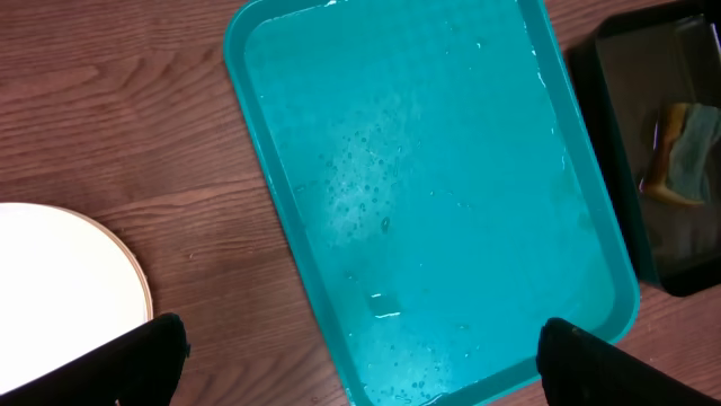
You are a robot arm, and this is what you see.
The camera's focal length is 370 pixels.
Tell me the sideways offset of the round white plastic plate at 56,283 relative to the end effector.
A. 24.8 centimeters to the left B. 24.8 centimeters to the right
A
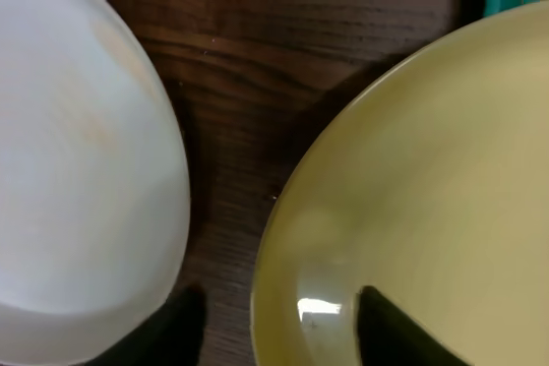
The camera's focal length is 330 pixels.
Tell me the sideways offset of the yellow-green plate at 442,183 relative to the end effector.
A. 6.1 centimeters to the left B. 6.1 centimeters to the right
B
